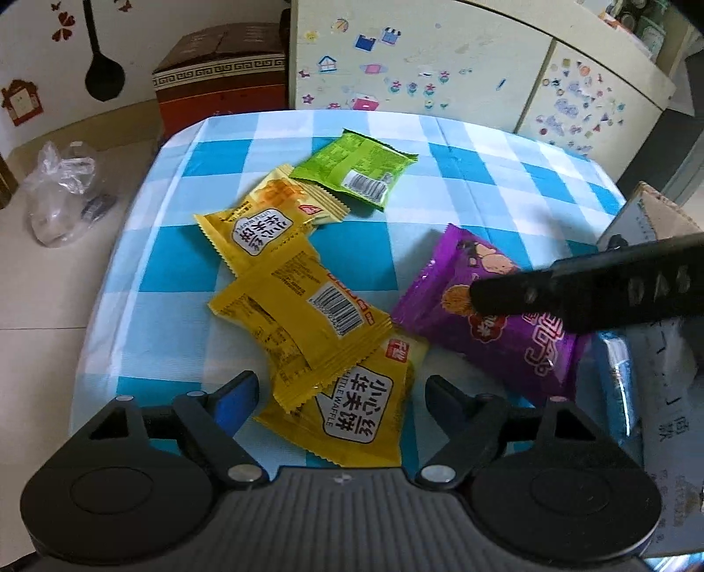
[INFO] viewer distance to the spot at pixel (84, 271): 494 mm.
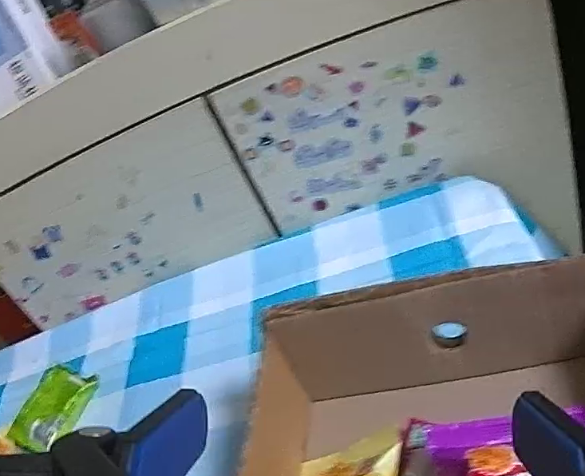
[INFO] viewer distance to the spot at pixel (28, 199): 468 mm.
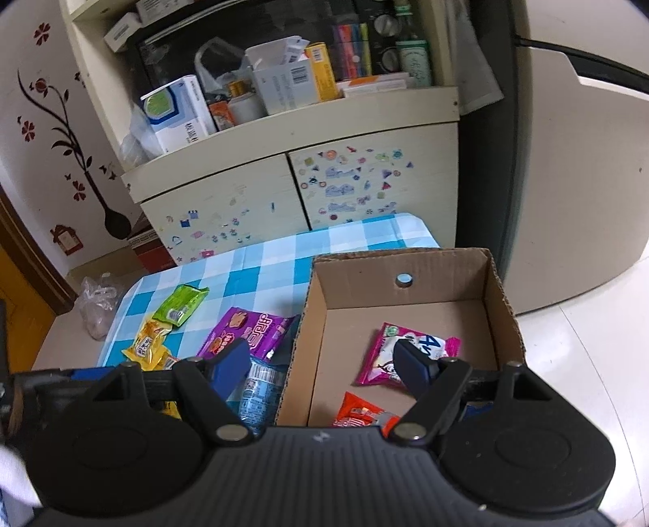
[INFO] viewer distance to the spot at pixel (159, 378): 82 mm.
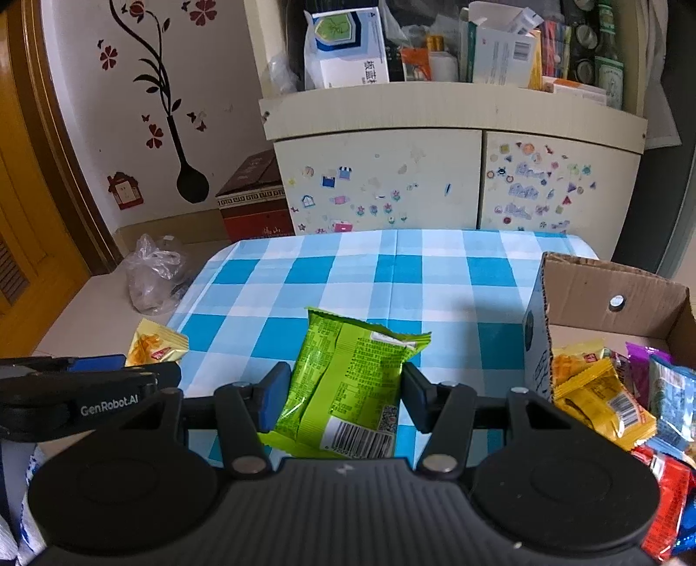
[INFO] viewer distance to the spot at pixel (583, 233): 390 mm.
